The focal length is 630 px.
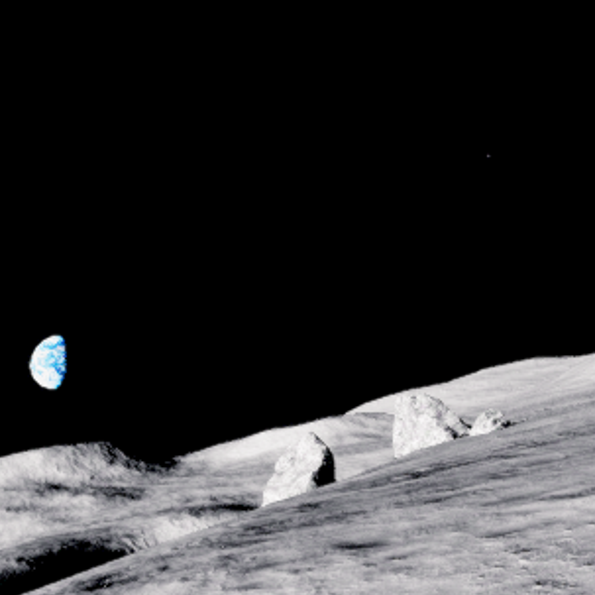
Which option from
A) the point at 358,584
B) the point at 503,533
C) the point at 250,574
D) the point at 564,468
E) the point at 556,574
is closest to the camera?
the point at 556,574

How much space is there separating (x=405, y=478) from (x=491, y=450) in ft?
9.85

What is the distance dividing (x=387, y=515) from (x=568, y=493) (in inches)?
137

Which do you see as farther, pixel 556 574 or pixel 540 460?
pixel 540 460

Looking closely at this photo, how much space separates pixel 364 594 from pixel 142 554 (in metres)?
13.5

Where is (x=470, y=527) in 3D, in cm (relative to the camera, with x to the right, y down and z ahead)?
(243, 334, 884)

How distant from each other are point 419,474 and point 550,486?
8.29m

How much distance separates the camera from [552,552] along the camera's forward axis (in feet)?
22.0

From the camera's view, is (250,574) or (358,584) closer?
(358,584)

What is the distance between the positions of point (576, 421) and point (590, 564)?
711 inches

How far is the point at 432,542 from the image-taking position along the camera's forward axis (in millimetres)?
8472

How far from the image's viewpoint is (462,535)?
8.50 metres

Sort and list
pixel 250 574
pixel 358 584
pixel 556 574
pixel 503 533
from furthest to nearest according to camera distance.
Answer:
pixel 250 574 → pixel 503 533 → pixel 358 584 → pixel 556 574

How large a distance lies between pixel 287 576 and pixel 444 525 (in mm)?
2529

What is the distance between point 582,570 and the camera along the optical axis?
234 inches

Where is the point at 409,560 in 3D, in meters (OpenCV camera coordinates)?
(1.41, 3.43, 7.85)

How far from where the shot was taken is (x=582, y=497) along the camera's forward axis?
29.2 feet

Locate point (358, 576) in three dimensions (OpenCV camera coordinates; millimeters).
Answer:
(758, 3605, 7723)

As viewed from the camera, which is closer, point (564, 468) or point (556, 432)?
point (564, 468)

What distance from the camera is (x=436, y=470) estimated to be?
1793 cm

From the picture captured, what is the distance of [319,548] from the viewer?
10060 mm

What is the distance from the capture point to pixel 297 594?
7626mm

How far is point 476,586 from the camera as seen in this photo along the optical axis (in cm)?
624
